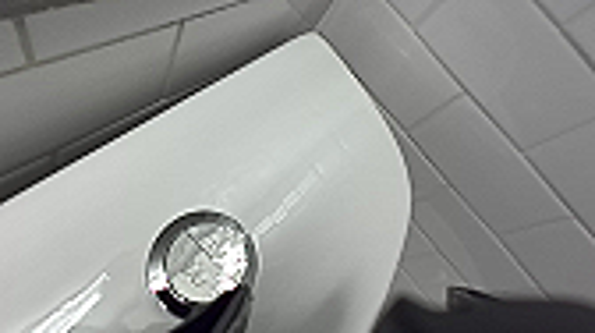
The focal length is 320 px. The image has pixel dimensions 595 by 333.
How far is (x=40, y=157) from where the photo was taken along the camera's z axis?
10.60 inches

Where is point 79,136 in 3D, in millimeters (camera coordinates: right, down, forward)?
(-195, -35, 287)

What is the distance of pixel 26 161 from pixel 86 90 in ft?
0.267

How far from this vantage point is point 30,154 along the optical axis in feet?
0.841

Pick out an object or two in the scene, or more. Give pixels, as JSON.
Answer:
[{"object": "chrome flush button", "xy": [203, 260]}]

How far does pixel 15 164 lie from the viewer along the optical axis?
0.833ft

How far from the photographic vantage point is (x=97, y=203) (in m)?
0.229

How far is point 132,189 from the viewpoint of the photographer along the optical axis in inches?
9.55

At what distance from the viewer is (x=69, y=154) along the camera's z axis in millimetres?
296

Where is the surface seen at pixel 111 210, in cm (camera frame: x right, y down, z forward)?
(-13.3, 2.6, 23.1)

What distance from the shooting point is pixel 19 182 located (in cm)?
27.2

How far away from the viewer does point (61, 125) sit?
258mm
